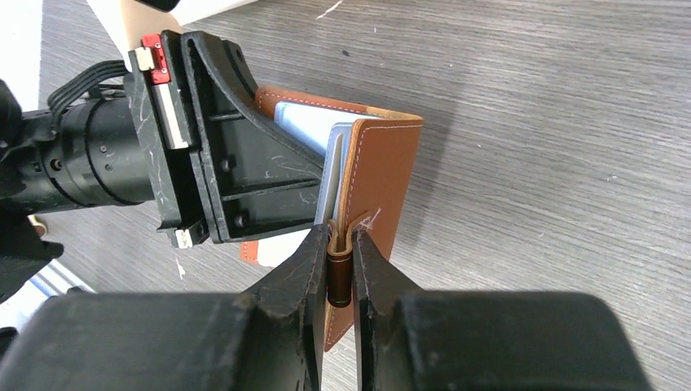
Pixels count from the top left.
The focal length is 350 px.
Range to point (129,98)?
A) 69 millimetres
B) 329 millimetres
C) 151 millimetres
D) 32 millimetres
C
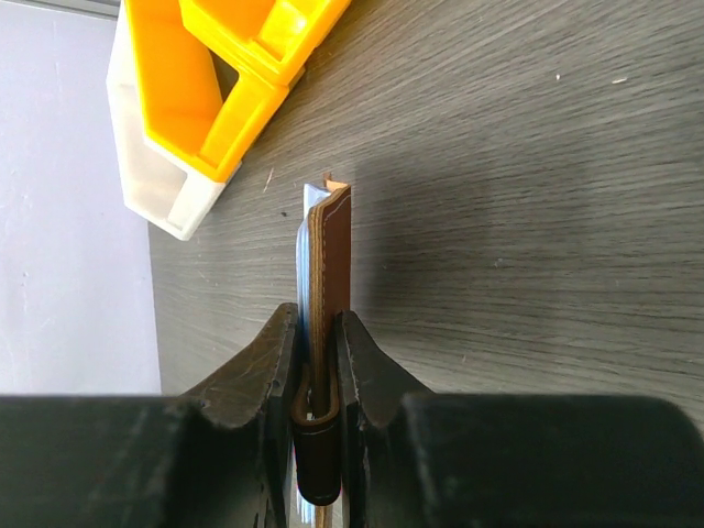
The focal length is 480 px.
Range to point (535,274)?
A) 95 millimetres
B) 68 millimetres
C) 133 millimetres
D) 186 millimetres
D
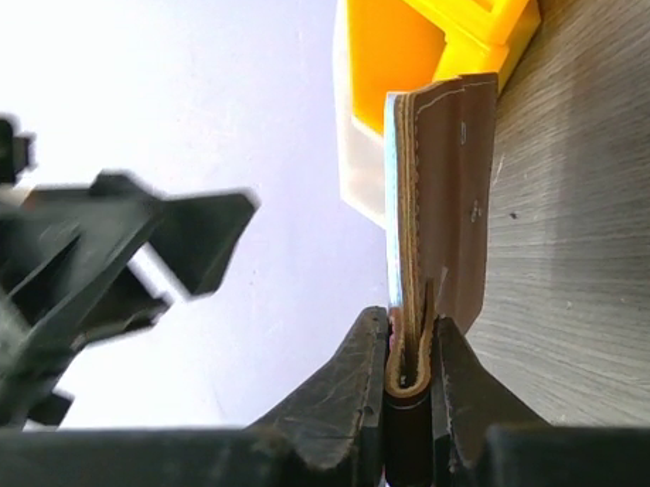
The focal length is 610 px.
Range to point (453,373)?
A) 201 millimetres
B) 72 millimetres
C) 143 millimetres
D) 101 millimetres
D
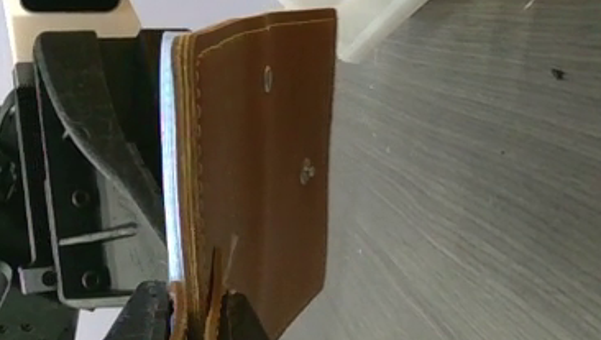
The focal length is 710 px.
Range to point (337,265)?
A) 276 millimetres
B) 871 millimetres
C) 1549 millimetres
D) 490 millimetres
D
